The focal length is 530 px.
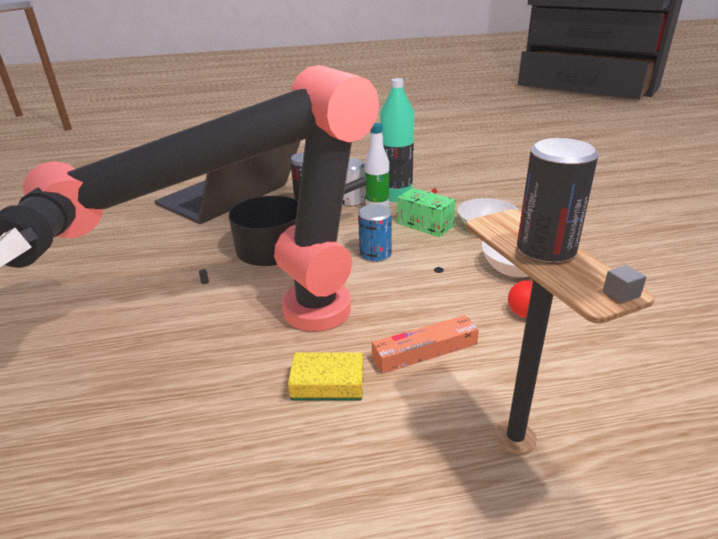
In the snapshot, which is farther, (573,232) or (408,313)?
(408,313)

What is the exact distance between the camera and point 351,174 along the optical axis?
4.532 feet

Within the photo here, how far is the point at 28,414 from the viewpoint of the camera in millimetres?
839

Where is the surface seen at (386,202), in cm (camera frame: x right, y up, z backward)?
(7.0, 17.1, -136.6)

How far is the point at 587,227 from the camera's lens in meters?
1.292

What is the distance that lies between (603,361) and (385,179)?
2.200ft

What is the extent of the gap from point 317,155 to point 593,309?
510 millimetres

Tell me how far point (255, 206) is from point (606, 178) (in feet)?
3.286

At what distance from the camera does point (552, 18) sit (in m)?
2.246

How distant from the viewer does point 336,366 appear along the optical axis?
0.854m

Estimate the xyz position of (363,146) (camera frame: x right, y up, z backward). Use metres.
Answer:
(0.017, 0.419, -1.822)

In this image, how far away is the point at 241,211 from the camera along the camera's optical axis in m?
1.259

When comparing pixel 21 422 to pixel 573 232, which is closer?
pixel 573 232

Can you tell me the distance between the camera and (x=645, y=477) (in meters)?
0.710

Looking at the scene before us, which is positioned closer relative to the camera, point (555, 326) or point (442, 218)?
point (555, 326)

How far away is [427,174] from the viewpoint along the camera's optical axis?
160.0 centimetres

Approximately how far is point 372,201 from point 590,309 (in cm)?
88.8

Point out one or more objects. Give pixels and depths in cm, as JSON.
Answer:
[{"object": "block", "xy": [624, 283], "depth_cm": 51.2}, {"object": "sponge", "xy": [326, 376], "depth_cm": 83.6}, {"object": "can", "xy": [556, 198], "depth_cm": 54.3}, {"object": "bottle", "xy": [398, 139], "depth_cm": 135.3}]
